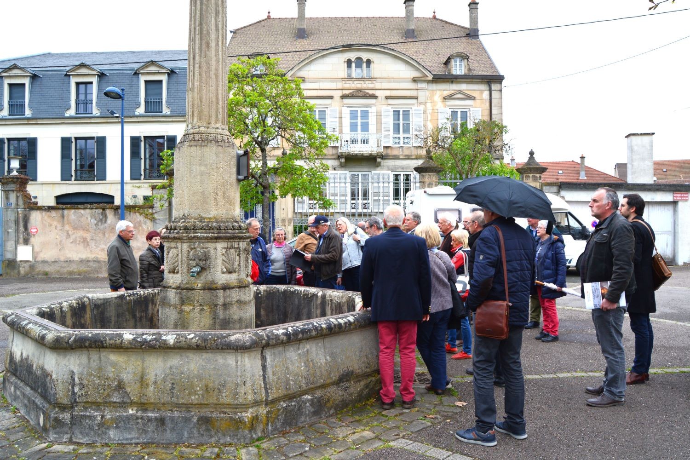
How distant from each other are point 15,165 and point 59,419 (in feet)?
66.8

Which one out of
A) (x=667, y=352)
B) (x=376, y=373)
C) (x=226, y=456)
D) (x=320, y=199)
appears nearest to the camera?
(x=226, y=456)

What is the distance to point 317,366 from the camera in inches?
178

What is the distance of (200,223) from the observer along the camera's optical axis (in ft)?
17.0

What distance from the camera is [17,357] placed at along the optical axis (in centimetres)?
486

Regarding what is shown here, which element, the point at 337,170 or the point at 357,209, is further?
the point at 337,170

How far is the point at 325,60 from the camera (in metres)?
29.8

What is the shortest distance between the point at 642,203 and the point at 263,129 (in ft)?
46.6

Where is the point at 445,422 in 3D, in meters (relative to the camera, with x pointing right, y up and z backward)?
(0.85, -1.64, -4.57)

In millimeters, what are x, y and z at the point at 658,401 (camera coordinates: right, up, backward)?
(2963, -1626, -5109)

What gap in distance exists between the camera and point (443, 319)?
5465mm

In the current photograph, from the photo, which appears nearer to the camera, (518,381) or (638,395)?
(518,381)

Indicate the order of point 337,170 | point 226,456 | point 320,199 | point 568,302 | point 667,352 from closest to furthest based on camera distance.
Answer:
point 226,456
point 667,352
point 568,302
point 320,199
point 337,170

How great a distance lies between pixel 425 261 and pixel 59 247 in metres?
17.3

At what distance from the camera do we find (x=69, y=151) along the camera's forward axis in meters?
30.0

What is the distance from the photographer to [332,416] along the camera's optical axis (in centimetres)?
461

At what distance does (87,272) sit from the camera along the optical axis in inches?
732

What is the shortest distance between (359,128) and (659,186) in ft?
49.2

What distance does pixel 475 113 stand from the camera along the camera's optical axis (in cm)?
3025

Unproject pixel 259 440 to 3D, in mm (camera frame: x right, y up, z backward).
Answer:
(-647, -1595, -4090)

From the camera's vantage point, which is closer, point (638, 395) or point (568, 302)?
point (638, 395)

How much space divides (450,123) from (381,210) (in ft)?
32.4

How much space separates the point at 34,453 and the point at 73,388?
495mm
